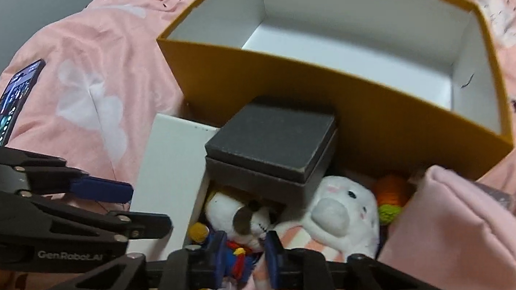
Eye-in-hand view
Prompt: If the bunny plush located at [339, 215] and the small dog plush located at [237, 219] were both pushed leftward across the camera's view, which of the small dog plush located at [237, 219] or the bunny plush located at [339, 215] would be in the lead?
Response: the small dog plush

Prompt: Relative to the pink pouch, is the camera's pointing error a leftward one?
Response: yes

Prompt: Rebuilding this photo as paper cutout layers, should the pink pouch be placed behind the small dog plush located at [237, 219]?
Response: no

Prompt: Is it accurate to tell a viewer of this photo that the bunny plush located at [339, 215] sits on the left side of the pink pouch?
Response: yes

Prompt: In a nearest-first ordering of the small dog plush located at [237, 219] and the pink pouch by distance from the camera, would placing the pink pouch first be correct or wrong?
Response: correct

